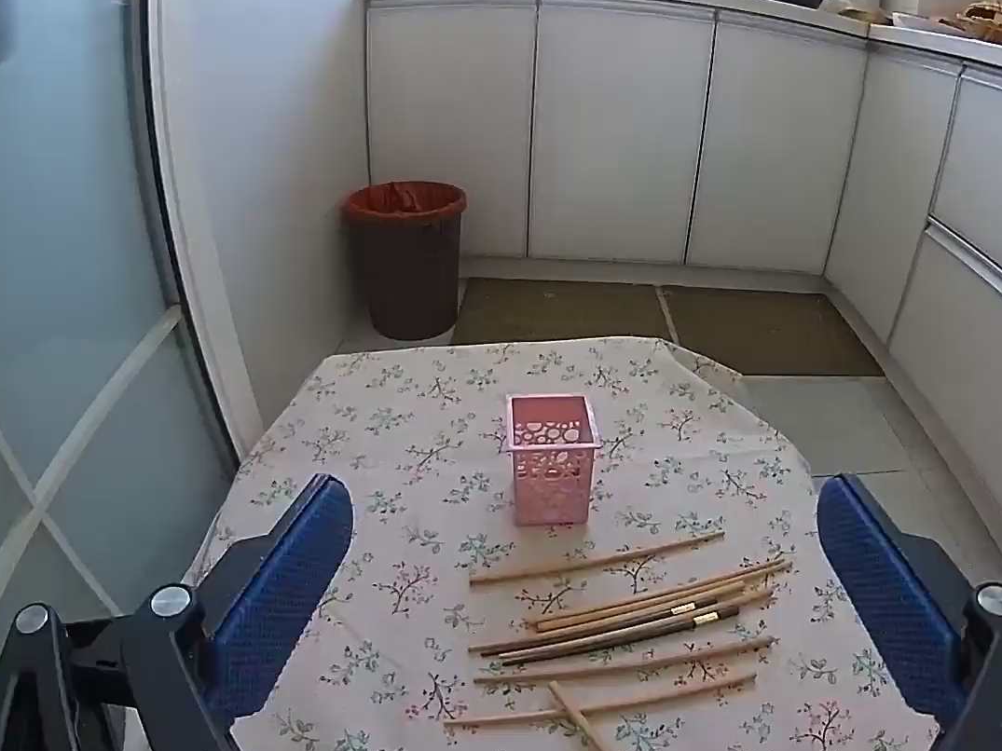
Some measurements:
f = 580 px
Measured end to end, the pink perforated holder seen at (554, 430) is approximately 12 centimetres.
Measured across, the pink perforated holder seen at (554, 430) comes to 7 centimetres.
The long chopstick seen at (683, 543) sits 50 centimetres from the camera.
